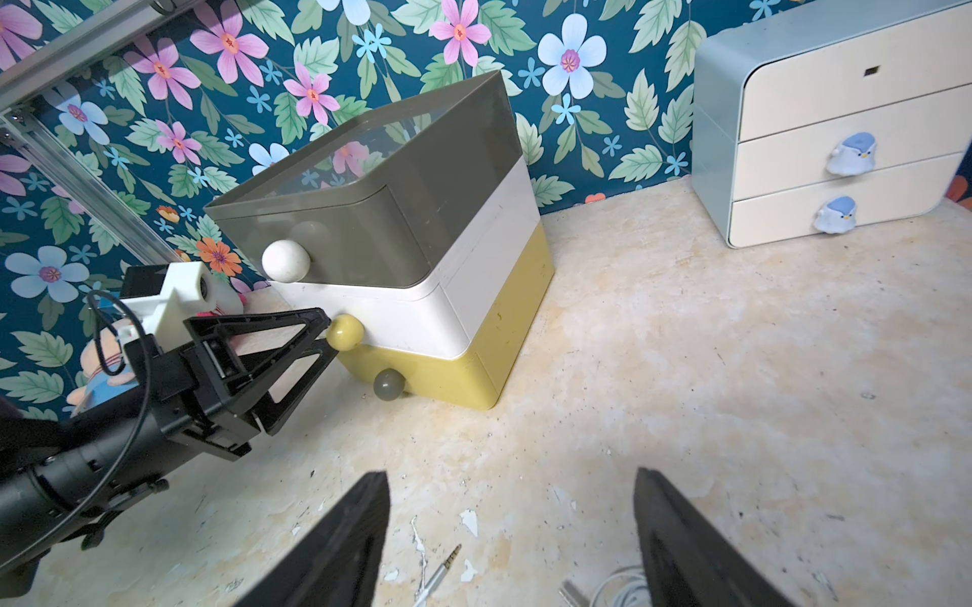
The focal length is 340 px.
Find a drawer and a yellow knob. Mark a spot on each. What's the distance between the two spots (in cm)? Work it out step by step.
Drawer: at (774, 155), depth ~ 30.2 cm
Yellow knob: at (346, 332), depth ~ 27.7 cm
Offset across the image ~ 39.6 cm
Depth offset = 30.2 - 27.7 = 2.5 cm
Straight-line distance = sqrt(offset across the image**2 + depth offset**2) = sqrt(39.6**2 + 2.5**2) = 39.7 cm
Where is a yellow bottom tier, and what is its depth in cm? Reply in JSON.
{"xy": [467, 380], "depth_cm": 28.5}
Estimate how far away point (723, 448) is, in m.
0.23
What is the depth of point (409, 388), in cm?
34.0
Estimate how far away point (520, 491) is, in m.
0.26
